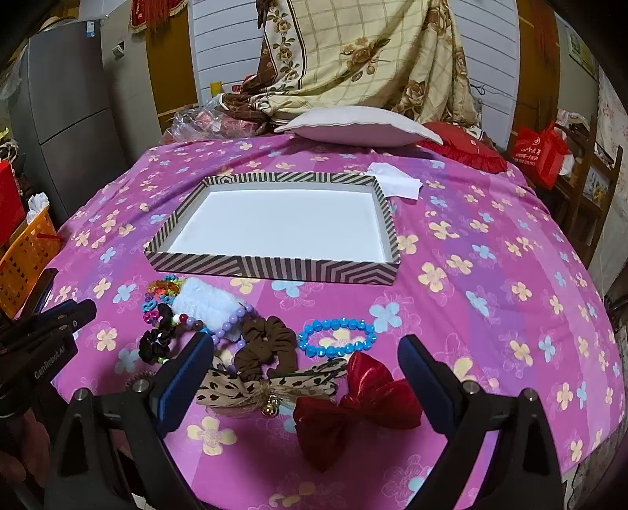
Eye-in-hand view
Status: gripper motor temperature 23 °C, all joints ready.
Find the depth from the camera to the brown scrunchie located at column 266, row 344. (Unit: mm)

205 mm

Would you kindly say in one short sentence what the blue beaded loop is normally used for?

It is normally worn around the wrist as a bracelet.

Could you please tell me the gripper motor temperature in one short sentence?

The gripper motor temperature is 23 °C.

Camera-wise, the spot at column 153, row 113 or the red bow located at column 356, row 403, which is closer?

The red bow located at column 356, row 403

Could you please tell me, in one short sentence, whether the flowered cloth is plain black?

No, the flowered cloth is mostly purple and pink.

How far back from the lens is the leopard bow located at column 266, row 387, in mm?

179 mm

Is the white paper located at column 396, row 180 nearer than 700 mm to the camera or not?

Yes

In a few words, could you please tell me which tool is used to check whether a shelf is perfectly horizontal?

A spirit level

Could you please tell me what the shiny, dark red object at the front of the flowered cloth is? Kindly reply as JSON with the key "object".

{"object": "bow"}

